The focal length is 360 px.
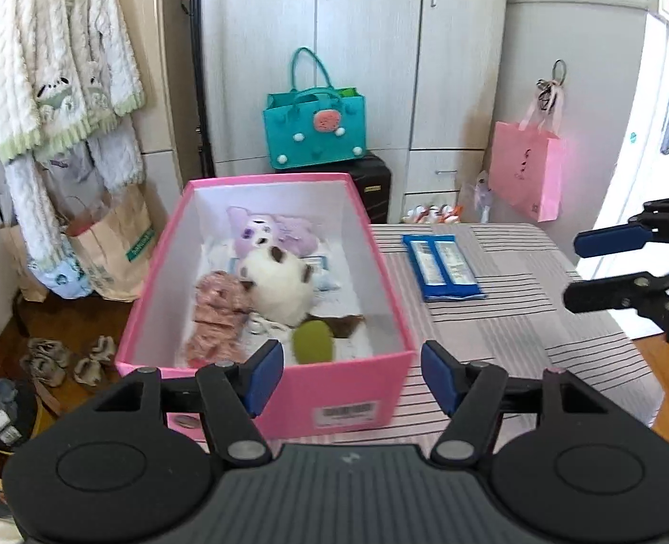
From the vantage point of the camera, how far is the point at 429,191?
4.538ft

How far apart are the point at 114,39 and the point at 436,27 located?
3.440ft

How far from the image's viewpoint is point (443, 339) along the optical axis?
373 millimetres

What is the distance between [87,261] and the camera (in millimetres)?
956

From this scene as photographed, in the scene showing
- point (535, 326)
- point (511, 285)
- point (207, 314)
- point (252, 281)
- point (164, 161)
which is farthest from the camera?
point (164, 161)

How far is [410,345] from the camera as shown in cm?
23.1

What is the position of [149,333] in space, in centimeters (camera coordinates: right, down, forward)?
(-14.9, 5.0, 25.6)

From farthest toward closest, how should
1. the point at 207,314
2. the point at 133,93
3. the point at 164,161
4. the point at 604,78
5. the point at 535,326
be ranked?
the point at 164,161 > the point at 133,93 > the point at 604,78 > the point at 535,326 > the point at 207,314

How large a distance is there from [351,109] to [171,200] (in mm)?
799

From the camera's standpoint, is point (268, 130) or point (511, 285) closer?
point (511, 285)

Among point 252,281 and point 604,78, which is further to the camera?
point 604,78

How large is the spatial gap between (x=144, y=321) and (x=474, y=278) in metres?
0.38

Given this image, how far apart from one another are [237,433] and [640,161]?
3.465 feet

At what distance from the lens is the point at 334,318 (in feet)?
1.23

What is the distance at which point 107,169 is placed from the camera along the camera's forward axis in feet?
3.42

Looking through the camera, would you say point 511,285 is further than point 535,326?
Yes

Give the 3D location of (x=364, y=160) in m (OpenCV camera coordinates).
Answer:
(0.093, -0.349, 1.080)

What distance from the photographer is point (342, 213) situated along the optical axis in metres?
0.47

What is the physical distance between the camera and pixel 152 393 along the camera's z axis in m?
0.08

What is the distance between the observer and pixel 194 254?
1.394 feet

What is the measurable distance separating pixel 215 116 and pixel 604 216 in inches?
47.64

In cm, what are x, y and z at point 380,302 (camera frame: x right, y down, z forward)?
(4.0, 2.6, 30.7)

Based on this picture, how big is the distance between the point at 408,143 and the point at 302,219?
36.36 inches
